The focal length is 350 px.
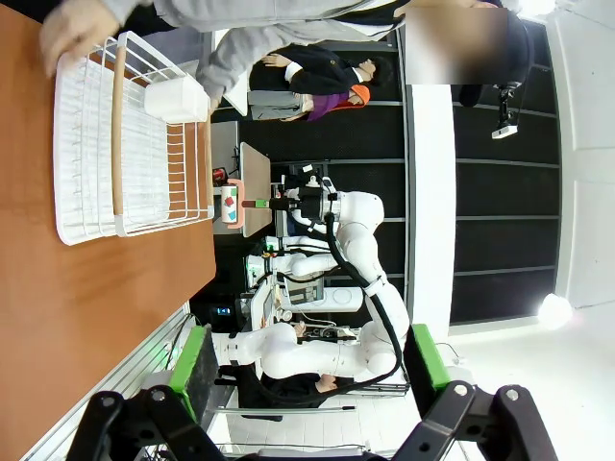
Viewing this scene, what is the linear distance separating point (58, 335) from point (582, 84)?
4.403 metres

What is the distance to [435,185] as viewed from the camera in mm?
3362

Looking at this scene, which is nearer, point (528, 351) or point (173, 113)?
point (173, 113)

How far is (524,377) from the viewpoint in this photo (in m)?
2.693

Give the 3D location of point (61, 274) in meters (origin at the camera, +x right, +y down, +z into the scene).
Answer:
(-0.377, 0.059, 0.441)

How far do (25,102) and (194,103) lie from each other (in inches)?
17.56

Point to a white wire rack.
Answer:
[126,144]

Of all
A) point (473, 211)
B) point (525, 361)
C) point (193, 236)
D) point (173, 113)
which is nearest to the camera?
point (173, 113)

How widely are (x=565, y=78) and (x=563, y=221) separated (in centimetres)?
171.8

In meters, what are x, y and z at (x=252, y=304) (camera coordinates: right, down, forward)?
(-0.346, 0.436, 2.146)

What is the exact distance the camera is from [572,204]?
319.4cm

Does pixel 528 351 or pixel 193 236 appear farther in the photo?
pixel 528 351

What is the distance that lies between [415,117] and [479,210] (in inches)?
49.75

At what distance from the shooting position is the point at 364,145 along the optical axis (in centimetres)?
353.7

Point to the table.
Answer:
(87, 299)

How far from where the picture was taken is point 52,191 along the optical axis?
42.4 cm

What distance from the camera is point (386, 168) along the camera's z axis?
357.2 centimetres

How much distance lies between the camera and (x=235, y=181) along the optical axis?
94.7 cm

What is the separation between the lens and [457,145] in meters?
3.431
